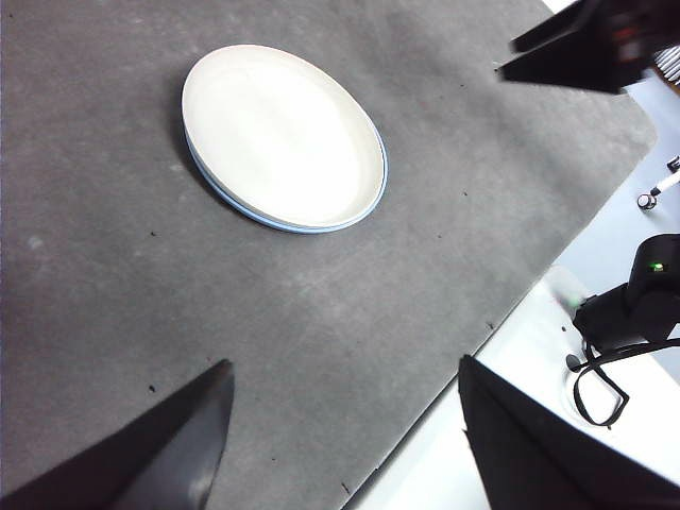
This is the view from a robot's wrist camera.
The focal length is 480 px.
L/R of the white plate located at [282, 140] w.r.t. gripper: Left.
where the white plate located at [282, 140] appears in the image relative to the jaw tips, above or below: Above.
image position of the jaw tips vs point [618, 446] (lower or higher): Higher.
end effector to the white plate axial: 387 mm.
